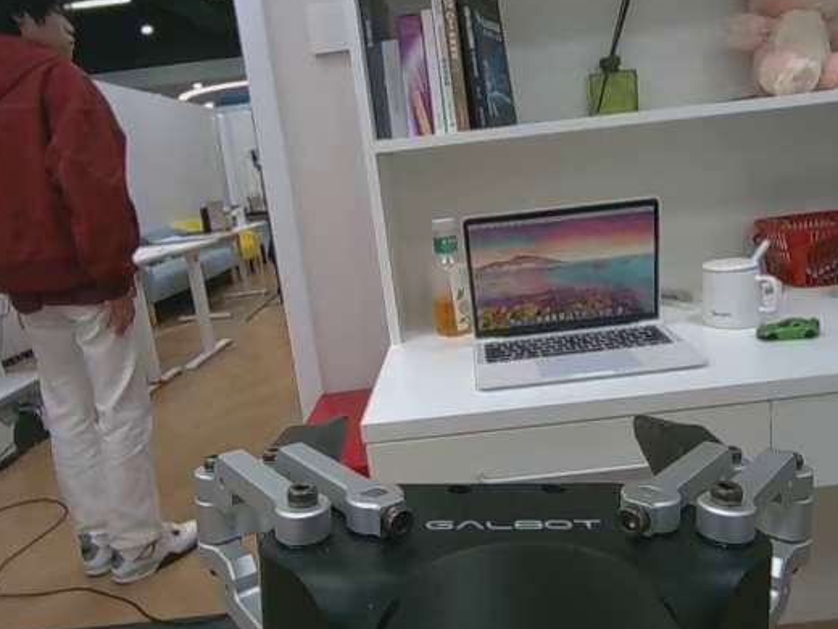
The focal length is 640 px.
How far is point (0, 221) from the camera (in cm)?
147.4
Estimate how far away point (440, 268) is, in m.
1.08
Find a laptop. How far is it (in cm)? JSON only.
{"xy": [563, 281], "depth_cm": 100.3}
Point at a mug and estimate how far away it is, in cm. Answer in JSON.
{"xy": [738, 294], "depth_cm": 96.1}
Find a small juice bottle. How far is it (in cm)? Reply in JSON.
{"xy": [452, 307], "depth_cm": 110.1}
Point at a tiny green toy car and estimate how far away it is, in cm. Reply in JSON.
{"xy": [792, 329], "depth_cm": 89.1}
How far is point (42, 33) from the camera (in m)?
1.56
